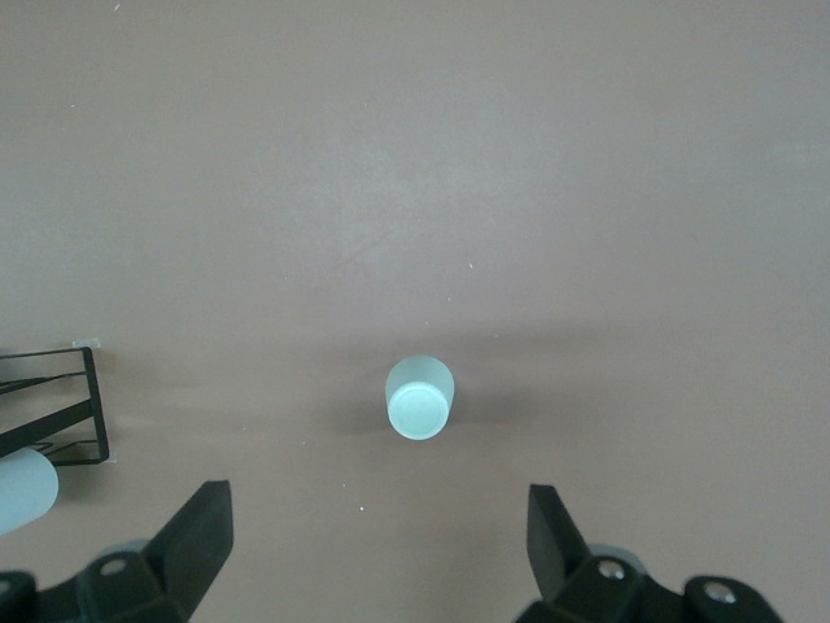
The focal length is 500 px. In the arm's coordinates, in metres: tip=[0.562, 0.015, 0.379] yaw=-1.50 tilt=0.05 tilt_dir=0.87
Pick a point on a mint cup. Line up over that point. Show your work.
Mint cup: at (419, 382)
Spot straight below the gripper: (416, 338)
Gap right in the image ≈ 0.005 m
Gap up in the image ≈ -0.030 m
Image right, in the arm's axes = (cos(yaw), sin(yaw)) = (cos(-1.50), sin(-1.50)) = (0.071, -0.997)
Image up, in the arm's axes = (-sin(yaw), cos(yaw)) = (0.997, 0.071)
Move = gap right * image right + gap up * image up = 0.005 * (0.071, -0.997) + (-0.030) * (0.997, 0.071) = (-0.030, -0.007) m
Target = tip + move = (0.562, 0.015) + (-0.030, -0.007) = (0.532, 0.008) m
Length of the move = sqrt((-0.030)^2 + (-0.007)^2) = 0.031 m
Already lined up (within 0.02 m)? 0.031 >= 0.02, so no
